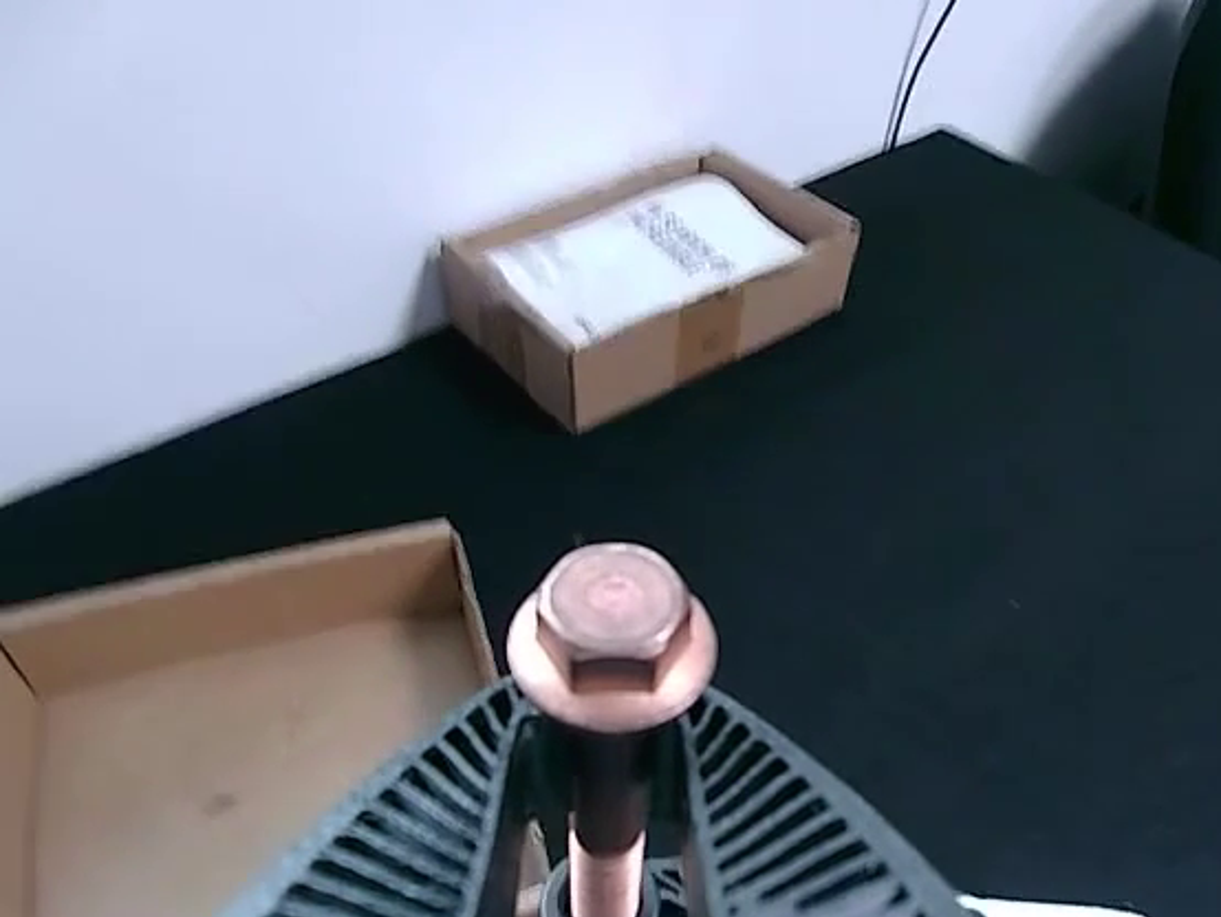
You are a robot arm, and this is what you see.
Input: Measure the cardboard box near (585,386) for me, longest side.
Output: ~20.2 cm
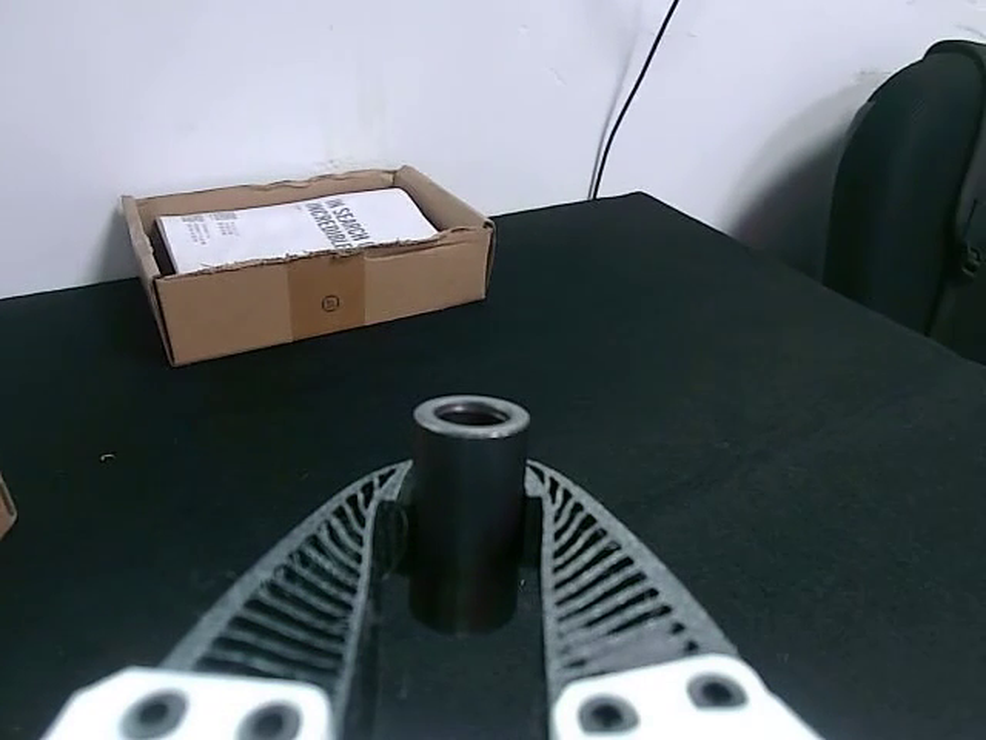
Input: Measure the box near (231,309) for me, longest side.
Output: ~19.4 cm
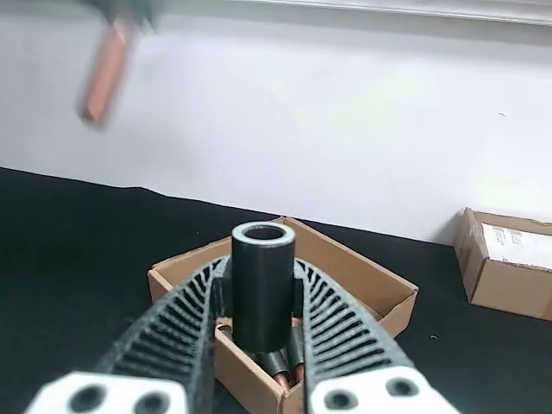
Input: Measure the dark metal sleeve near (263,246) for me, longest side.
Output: ~4.1 cm
